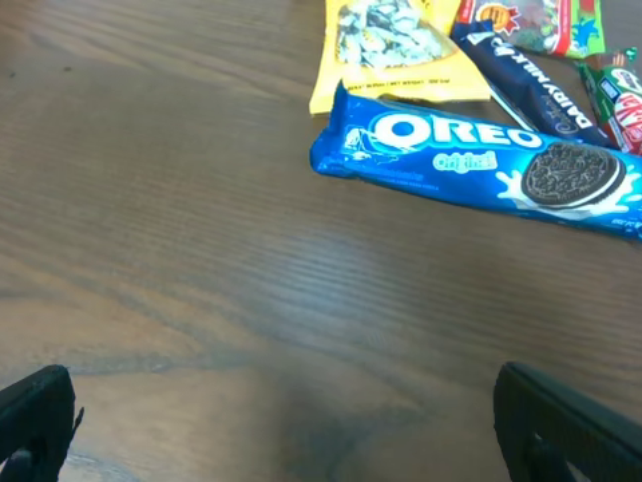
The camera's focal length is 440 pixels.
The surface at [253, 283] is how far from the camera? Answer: ~21.9 cm.
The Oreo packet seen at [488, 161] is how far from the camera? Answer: ~23.9 cm.
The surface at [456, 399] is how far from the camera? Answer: ~20.2 cm.
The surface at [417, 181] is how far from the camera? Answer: ~25.0 cm.
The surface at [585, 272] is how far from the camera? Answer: ~25.0 cm.
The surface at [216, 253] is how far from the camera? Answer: ~22.6 cm.
